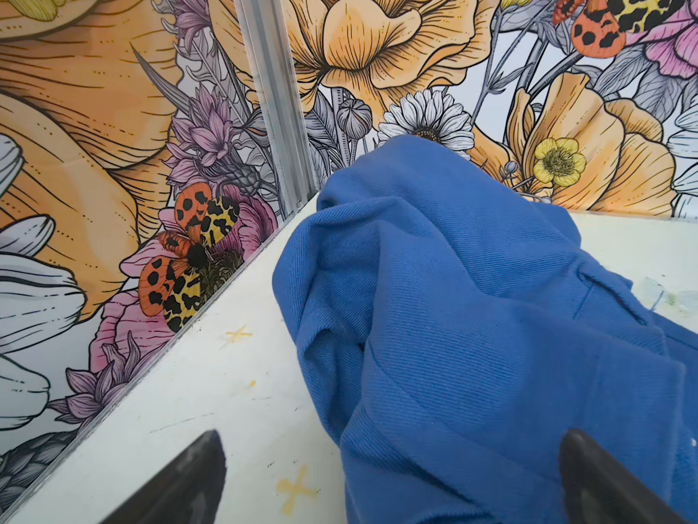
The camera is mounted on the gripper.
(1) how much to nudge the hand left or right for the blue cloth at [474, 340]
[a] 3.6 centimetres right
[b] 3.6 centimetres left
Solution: a
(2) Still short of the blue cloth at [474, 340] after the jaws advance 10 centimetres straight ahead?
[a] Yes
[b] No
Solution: b
